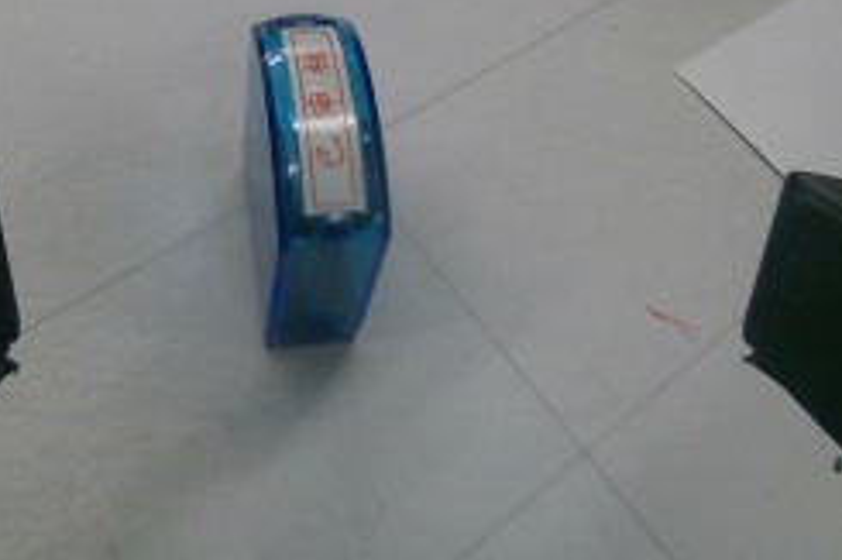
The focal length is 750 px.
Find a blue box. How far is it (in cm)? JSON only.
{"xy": [317, 183], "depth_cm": 12.3}
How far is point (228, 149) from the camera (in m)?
0.186
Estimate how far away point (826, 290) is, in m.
0.078
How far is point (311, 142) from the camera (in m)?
0.126
